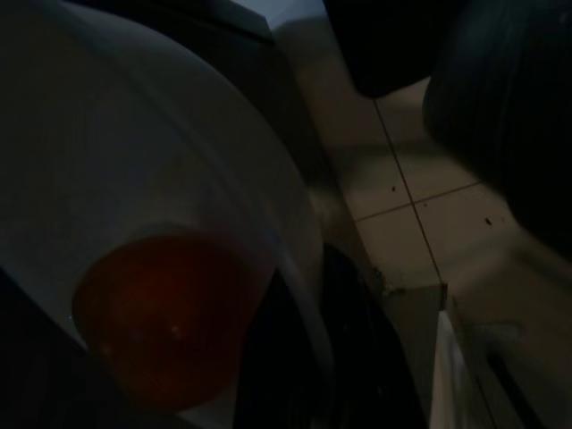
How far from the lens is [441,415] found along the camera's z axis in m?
0.47

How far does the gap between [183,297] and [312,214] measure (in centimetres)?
4.5

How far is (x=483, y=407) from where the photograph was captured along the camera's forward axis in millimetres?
708

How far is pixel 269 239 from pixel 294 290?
0.01m

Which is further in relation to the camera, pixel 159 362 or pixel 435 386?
pixel 435 386

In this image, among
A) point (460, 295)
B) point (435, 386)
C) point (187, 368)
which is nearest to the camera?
point (187, 368)

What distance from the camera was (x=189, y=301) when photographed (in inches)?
4.03

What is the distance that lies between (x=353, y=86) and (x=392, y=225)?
0.894 feet

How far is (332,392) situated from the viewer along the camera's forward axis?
68 mm

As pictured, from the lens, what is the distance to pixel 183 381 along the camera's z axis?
0.10m

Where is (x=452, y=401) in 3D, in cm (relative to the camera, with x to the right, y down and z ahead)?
(23.9, 27.5, 52.9)

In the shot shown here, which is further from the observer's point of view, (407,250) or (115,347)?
(407,250)

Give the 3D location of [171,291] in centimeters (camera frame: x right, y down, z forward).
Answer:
(-3.3, 2.2, 10.1)

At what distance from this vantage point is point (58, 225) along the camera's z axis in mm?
153

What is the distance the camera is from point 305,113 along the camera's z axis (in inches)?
26.34

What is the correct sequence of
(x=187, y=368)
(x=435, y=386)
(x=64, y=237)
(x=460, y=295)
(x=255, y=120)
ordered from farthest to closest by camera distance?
1. (x=460, y=295)
2. (x=435, y=386)
3. (x=64, y=237)
4. (x=187, y=368)
5. (x=255, y=120)

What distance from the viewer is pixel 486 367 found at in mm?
707

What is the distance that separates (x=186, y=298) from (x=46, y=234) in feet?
0.30

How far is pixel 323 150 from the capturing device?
701 millimetres

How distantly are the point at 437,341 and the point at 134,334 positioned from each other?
557mm

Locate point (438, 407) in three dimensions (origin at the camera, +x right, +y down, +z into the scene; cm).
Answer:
(19.0, 24.7, 46.1)

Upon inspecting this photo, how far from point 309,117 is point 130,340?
626 millimetres

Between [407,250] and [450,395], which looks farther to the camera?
[407,250]
